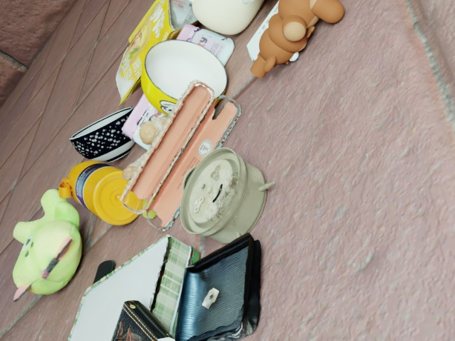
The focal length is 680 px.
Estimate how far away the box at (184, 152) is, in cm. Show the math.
Edges: (211, 87), (132, 211)
Physical span ≈ 18.1 cm
Span in pixels = √((211 − 132)² + (211 − 87)²) = 147 px
Distance = focal length × physical span ÷ span in pixels = 680 × 18.1 ÷ 147 = 83.7 cm
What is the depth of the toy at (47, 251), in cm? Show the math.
Edges: (48, 189), (48, 295)
Physical span ≈ 16.7 cm
Span in pixels = 295 − 189 = 106 px
Distance = focal length × physical span ÷ span in pixels = 680 × 16.7 ÷ 106 = 107.1 cm
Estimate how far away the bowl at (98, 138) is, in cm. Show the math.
Edges: (69, 139), (132, 109)
Physical span ≈ 11.8 cm
Span in pixels = √((132 − 69)² + (139 − 109)²) = 70 px
Distance = focal length × physical span ÷ span in pixels = 680 × 11.8 ÷ 70 = 114.6 cm
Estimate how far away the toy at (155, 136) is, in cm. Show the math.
Edges: (162, 115), (124, 179)
Physical span ≈ 10.1 cm
Span in pixels = √((162 − 124)² + (179 − 115)²) = 74 px
Distance = focal length × physical span ÷ span in pixels = 680 × 10.1 ÷ 74 = 92.8 cm
